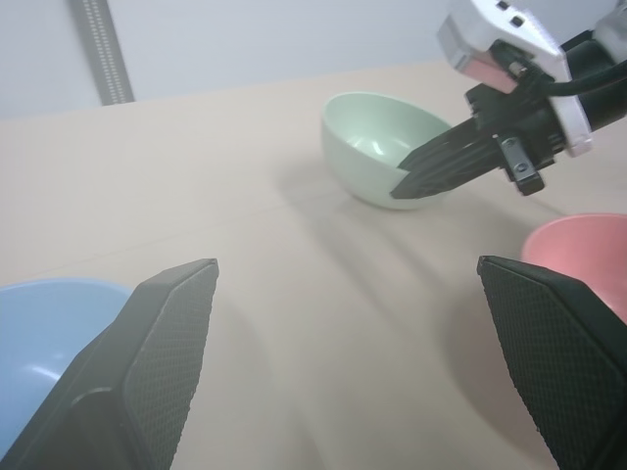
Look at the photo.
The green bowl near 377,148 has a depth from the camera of 0.381 meters.
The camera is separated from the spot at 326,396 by 0.209 meters.
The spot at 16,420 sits 0.196 meters from the camera.
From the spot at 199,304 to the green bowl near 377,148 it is 0.324 meters.
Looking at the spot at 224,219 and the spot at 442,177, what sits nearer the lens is the spot at 442,177.
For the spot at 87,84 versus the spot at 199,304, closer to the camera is the spot at 199,304.
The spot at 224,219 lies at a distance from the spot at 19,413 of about 0.194 meters.
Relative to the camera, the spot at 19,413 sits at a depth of 0.198 meters.
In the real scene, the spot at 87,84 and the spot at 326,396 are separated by 0.844 meters, point to point.
